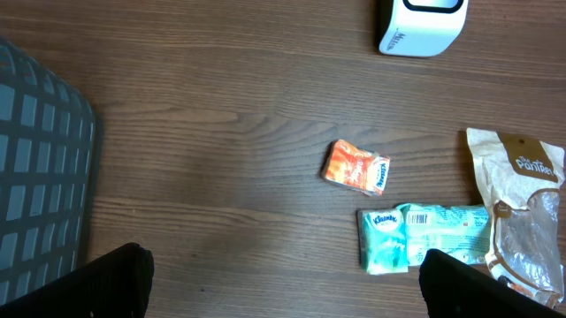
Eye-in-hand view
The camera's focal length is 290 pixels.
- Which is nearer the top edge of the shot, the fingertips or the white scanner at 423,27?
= the white scanner at 423,27
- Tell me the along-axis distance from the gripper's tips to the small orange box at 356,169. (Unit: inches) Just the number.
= 9.3
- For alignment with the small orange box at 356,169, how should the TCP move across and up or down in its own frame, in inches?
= 3.4 right / 3.6 down
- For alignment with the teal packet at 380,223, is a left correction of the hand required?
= no
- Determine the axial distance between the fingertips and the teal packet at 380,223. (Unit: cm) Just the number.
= 20.6
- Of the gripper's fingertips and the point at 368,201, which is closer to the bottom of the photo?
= the gripper's fingertips
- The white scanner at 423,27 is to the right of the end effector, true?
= yes
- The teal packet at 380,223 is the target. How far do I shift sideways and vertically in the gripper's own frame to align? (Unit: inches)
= 4.6 right / 5.9 down
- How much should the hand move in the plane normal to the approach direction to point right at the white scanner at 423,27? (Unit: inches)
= 6.5 right / 2.5 up
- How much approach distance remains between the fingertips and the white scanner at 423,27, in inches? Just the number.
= 11.9
